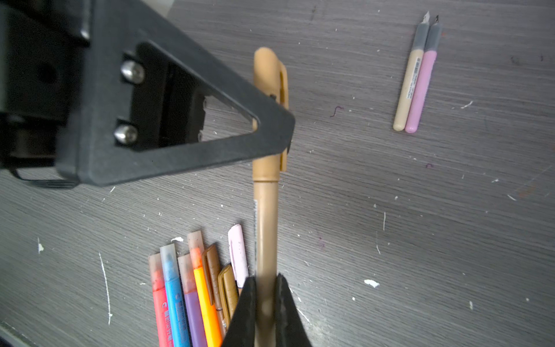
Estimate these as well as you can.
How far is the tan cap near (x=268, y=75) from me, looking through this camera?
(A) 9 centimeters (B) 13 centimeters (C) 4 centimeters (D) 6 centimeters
A
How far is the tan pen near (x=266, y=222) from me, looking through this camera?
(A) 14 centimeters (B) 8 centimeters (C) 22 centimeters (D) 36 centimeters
B
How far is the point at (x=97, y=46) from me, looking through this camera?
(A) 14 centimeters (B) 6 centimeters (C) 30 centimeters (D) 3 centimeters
B
